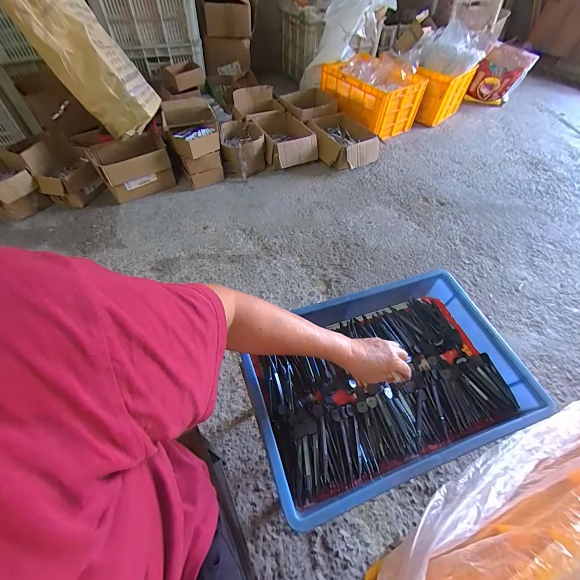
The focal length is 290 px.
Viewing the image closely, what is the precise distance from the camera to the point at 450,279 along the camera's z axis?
56.7cm

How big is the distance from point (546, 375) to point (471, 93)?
1.588 m

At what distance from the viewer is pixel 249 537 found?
0.633 m

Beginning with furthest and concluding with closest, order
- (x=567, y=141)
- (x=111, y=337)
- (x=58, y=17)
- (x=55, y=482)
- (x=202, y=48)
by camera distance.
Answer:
(x=567, y=141) → (x=202, y=48) → (x=58, y=17) → (x=111, y=337) → (x=55, y=482)

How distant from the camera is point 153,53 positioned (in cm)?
123.8

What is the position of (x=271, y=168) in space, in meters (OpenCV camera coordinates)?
(-0.088, -0.565, 1.367)

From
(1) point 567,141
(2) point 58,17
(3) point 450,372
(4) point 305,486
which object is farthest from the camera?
(1) point 567,141

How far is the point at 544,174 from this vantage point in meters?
1.384

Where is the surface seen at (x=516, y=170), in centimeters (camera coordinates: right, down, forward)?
(107.8, -56.9, 140.4)

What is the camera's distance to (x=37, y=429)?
0.139 metres

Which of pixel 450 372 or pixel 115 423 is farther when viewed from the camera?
pixel 450 372

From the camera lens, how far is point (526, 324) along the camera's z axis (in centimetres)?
95.4

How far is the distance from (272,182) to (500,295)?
100.9 cm

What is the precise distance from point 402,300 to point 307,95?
130.0 cm

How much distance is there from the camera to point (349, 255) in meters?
1.116

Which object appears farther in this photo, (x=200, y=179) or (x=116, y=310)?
(x=200, y=179)

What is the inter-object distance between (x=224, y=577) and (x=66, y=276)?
34.4 cm

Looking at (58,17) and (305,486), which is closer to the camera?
(305,486)

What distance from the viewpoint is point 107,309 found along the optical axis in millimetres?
174

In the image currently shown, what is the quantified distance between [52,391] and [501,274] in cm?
127.2

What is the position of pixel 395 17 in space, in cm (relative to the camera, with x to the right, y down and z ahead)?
(65.3, -168.6, 182.6)

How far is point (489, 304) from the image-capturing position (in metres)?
0.997

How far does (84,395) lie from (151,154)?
1188mm
